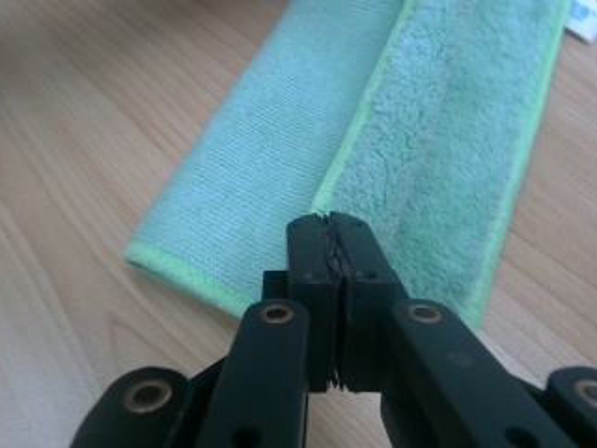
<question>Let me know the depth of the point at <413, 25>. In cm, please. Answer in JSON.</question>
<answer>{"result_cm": 17.4}</answer>
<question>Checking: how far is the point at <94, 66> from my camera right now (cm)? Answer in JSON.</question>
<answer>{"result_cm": 20.7}</answer>
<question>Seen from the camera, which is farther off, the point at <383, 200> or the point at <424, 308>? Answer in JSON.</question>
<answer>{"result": "point at <383, 200>"}</answer>
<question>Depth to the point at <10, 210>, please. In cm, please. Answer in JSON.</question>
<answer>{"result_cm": 17.0}</answer>
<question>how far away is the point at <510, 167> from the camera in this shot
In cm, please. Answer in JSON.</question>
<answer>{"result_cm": 16.3}</answer>
